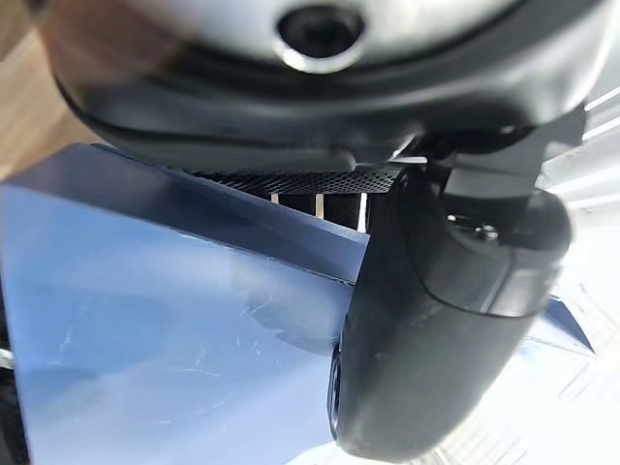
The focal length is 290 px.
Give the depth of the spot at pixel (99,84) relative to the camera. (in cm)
That's 4.9 centimeters.

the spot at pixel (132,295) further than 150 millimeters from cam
No

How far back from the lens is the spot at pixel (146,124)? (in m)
0.055 meters.

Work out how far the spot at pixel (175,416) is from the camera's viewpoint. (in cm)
About 12.0 centimeters.

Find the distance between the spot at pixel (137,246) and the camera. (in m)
The spot at pixel (137,246) sits about 0.086 meters away.

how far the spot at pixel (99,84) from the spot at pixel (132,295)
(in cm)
They're about 6.8 centimeters apart.

